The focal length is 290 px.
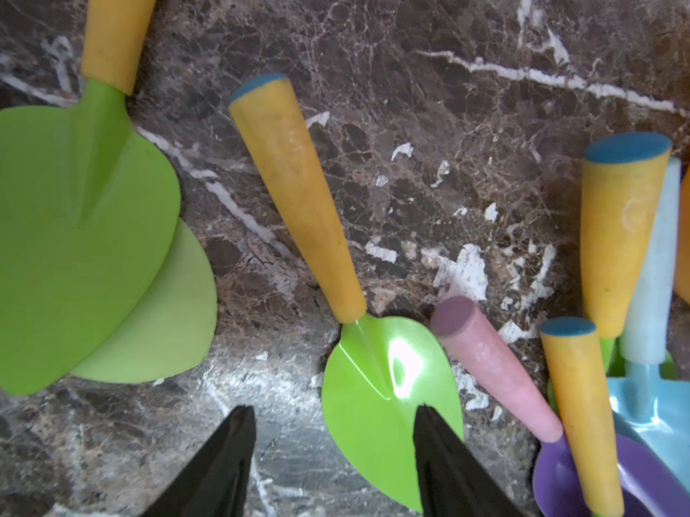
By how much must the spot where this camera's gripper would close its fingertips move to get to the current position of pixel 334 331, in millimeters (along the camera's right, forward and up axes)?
(-2, 58, 14)

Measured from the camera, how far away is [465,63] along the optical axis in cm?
15.6

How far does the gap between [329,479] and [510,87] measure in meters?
0.226

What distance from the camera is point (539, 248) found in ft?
0.577

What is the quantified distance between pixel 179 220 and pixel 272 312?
0.196ft

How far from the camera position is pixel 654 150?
0.113m

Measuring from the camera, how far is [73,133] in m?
0.112

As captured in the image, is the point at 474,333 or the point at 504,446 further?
the point at 504,446

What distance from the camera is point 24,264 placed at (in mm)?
103

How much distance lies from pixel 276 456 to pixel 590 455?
0.169m

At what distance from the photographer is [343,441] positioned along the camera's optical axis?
15.2 cm

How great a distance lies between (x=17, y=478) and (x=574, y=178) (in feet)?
1.055

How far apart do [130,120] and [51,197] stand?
42 mm

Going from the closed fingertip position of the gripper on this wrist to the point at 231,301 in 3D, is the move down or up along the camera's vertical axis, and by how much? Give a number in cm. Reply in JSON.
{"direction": "up", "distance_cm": 3.0}

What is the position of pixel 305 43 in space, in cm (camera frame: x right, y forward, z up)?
(-1.9, 13.8, 9.6)

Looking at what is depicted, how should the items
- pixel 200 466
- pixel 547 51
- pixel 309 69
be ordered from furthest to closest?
pixel 547 51, pixel 309 69, pixel 200 466

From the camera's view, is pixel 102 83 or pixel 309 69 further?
pixel 309 69

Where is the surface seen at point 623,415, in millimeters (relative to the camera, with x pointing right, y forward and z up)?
(171, 186, -91)

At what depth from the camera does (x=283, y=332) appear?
0.147m

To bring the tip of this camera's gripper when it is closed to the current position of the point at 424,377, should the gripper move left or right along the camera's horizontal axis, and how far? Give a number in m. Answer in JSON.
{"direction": "right", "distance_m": 0.047}

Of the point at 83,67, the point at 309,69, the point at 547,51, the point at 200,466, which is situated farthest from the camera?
the point at 547,51

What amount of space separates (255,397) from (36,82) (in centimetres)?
16.3

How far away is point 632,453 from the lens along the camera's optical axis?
0.579 feet

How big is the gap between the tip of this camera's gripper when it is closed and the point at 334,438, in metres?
0.067

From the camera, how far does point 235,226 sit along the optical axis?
13.8 centimetres

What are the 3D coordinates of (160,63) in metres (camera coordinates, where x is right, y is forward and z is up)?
(-0.082, 0.125, 0.081)
